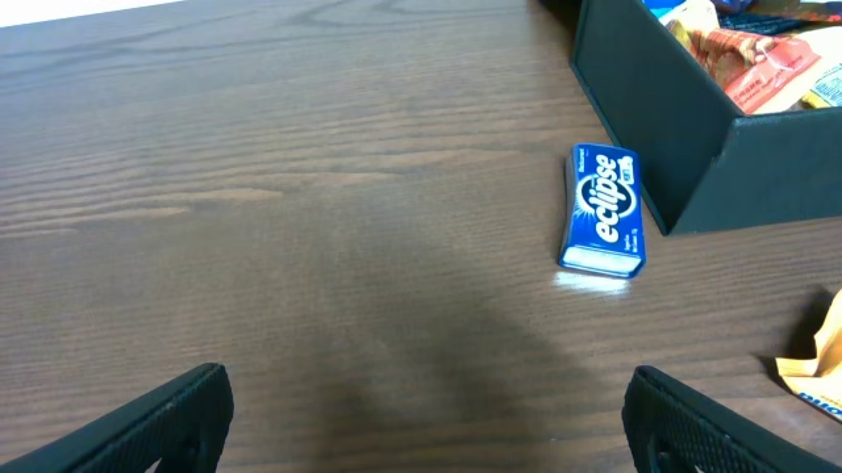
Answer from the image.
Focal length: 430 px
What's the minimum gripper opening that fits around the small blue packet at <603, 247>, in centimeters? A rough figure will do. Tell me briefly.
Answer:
Side to side, the width of the small blue packet at <603, 247> is about 4 cm.
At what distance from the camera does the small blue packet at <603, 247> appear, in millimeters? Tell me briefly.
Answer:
The small blue packet at <603, 247> lies at roughly 210 mm from the camera.
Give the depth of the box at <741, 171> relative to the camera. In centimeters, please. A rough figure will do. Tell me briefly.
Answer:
The distance from the camera to the box at <741, 171> is 20 cm.
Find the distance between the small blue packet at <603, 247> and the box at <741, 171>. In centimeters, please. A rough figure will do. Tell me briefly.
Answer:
Going straight from the small blue packet at <603, 247> to the box at <741, 171> covers 7 cm.
